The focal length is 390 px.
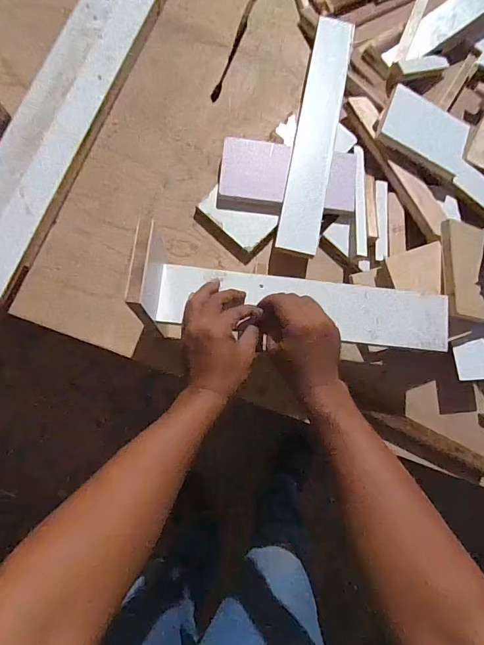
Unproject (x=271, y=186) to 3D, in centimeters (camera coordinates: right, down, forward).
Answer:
(4.7, -21.4, 61.8)

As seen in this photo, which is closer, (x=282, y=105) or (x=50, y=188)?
(x=50, y=188)

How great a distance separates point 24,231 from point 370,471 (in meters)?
0.559

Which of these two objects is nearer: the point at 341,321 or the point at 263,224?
the point at 341,321

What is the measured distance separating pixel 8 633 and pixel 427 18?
96.0 centimetres

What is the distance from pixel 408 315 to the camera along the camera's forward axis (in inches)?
21.12

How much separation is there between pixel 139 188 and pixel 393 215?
0.417 meters

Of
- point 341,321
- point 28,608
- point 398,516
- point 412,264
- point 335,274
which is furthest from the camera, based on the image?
point 335,274

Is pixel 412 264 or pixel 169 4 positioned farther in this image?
pixel 169 4

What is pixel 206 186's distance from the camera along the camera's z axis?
66.1 centimetres

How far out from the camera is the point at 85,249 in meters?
0.619

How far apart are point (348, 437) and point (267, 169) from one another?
42.8 cm

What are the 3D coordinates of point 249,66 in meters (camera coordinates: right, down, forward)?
(0.013, -0.452, 0.695)

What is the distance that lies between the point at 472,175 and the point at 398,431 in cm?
43.7

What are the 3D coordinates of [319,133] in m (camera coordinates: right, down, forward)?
(0.123, -0.298, 0.621)

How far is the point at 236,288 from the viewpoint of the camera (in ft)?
1.719

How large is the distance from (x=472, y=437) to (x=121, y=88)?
2.677ft

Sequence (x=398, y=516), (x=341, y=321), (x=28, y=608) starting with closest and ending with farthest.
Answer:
(x=28, y=608) → (x=398, y=516) → (x=341, y=321)

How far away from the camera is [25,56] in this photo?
2.199ft

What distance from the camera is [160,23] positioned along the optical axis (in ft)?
2.234

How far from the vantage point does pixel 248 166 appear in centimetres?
62.6

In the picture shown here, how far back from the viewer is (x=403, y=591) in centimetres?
32.9

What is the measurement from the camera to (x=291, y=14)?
0.709m
